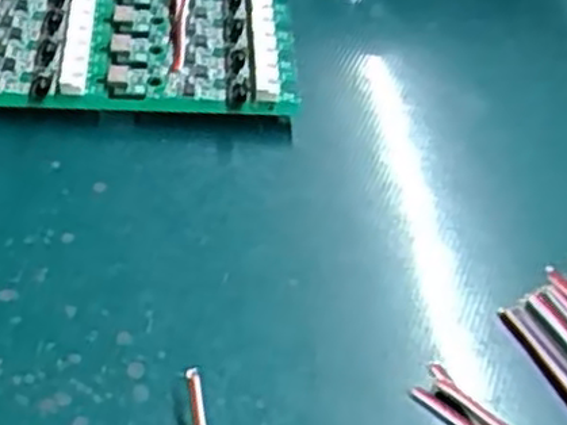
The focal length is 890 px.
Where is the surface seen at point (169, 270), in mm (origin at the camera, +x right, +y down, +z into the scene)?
(-33, 16, 254)

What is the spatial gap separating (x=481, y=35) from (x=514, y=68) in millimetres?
20

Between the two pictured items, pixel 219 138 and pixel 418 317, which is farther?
pixel 219 138

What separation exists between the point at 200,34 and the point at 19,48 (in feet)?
0.201

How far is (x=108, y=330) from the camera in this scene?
9.44 inches

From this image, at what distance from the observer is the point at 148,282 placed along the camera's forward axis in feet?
0.824

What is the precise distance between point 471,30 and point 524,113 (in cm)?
4.3

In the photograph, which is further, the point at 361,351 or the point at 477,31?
the point at 477,31

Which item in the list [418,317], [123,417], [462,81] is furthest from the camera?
[462,81]

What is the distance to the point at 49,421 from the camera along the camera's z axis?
0.728 feet

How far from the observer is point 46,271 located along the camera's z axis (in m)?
0.251

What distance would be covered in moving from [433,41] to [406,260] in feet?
0.344

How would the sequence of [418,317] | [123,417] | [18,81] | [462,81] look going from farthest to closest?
1. [462,81]
2. [18,81]
3. [418,317]
4. [123,417]

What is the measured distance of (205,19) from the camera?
0.312 meters

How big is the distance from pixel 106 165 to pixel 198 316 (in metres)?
0.063

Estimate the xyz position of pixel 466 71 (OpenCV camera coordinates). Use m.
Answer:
(0.066, -0.051, 0.321)

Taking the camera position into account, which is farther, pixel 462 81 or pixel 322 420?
pixel 462 81

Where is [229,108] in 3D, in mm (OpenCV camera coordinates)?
(-18, -34, 287)

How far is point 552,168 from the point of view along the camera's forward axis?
294 mm

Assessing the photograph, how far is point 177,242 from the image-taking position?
0.858 feet

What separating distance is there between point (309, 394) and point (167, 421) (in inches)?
1.46

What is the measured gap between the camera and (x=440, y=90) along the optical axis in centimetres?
31.0

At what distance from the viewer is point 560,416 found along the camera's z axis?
23.6cm
